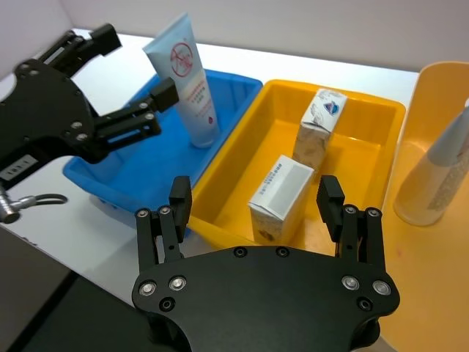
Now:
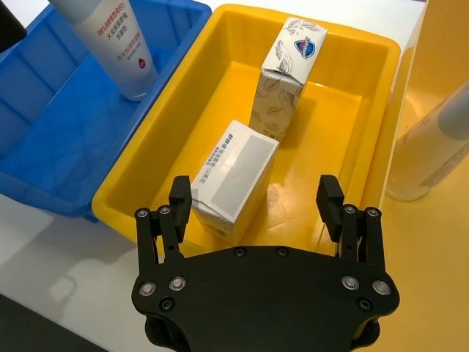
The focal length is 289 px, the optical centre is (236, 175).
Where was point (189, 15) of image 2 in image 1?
[245, 88]
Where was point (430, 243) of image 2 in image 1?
[443, 261]
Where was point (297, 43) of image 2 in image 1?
[326, 105]
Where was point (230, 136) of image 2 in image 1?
[280, 165]
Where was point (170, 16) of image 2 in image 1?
[231, 87]
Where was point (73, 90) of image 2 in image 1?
[155, 139]
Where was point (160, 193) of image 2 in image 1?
[220, 215]
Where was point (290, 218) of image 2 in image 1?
[323, 237]
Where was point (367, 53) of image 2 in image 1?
[381, 113]
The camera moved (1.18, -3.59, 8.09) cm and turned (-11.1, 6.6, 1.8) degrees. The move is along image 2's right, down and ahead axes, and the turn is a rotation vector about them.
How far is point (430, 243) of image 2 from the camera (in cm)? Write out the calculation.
In image 1: (443, 261)
Lens distortion: small
Corrected for the turn = (443, 261) rotated by (11.1, -6.6, -1.8) degrees = (392, 194)
Parallax in y = 194 - 243 = -49 px
Pixels from centre = 194 - 175 = 19 px
Depth = (focal length × move down - pixels from centre × move ahead) / parallax = (289 × (-3.59) - 19 × 8.09) / (-49) = (-1037.51 - 153.71) / (-49) = -1191.22 / (-49) = 24.3 cm
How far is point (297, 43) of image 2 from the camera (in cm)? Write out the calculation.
In image 1: (326, 105)
Lens distortion: small
Corrected for the turn = (326, 105) rotated by (11.1, -6.6, -1.8) degrees = (292, 43)
Parallax in x = 292 - 297 = -5 px, too small to triangulate
Estimated depth ≈ 20.5 cm
